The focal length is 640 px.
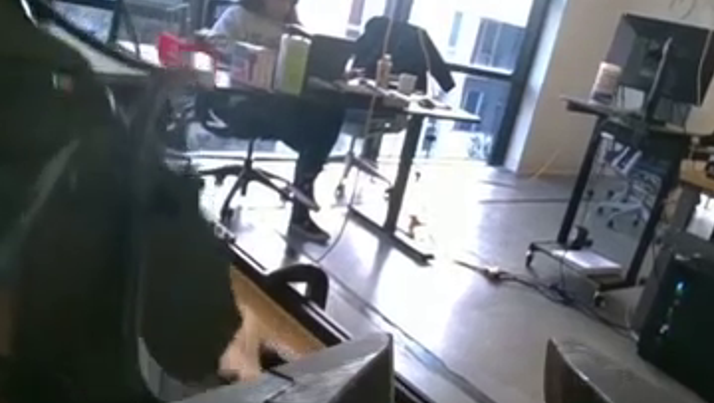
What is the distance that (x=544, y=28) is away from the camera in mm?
5202

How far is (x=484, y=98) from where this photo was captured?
523.4cm

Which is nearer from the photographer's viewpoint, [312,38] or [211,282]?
[211,282]

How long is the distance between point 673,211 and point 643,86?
2.200ft

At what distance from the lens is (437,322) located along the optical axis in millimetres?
2776

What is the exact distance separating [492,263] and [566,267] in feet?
1.328

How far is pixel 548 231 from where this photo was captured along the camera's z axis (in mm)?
4338

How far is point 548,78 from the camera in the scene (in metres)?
5.206

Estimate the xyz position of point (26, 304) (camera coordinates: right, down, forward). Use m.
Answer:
(-0.094, 0.030, 0.192)

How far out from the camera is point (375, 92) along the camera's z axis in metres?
3.029

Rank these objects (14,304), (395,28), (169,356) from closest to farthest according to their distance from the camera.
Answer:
(14,304) < (169,356) < (395,28)

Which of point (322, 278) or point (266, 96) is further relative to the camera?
point (266, 96)

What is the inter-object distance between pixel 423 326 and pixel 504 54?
10.214ft

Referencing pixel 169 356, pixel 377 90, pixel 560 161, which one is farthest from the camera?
pixel 560 161

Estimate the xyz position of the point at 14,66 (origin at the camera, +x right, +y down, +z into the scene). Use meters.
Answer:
(-0.132, -0.052, 0.266)

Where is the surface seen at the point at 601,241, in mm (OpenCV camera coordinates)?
(1561, 251, 3966)

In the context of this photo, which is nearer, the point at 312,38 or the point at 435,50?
the point at 312,38

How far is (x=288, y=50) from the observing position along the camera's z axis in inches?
104.46

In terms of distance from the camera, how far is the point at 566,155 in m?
5.499

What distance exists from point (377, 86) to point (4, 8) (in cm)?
287.1

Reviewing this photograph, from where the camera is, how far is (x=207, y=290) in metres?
0.221

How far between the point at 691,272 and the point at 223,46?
7.369 feet

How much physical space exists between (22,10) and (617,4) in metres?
5.589
